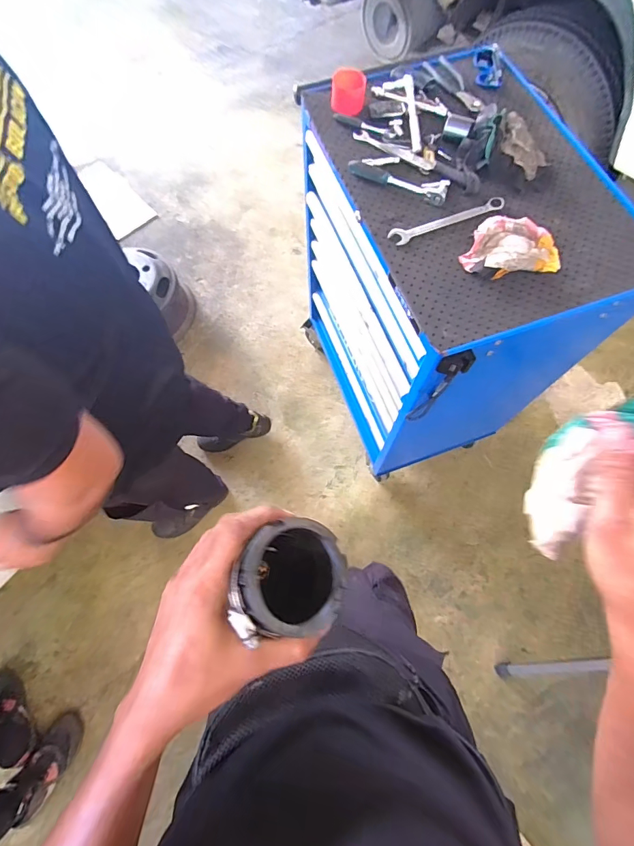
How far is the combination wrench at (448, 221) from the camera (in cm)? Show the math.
Opposite edges: (388, 240), (505, 204)
Actual span across the line of sight ~ 22.2 cm
Apparent span = sqrt((505 - 388)**2 + (240 - 204)**2) = 122 px
Focal length ~ 410 px
Depth = focal length * actual span / apparent span = 410 * 22.2 / 122 = 74.6 cm
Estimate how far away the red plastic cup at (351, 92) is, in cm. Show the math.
Opposite edges: (348, 67), (348, 117)
Actual span across the line of sight ~ 10.1 cm
Apparent span = 117 - 67 = 50 px
Depth = focal length * actual span / apparent span = 410 * 10.1 / 50 = 82.8 cm
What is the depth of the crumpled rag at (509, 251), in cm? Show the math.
Opposite edges: (458, 259), (557, 248)
Actual span across the line of sight ~ 17.4 cm
Apparent span = sqrt((557 - 458)**2 + (259 - 248)**2) = 100 px
Depth = focal length * actual span / apparent span = 410 * 17.4 / 100 = 71.3 cm
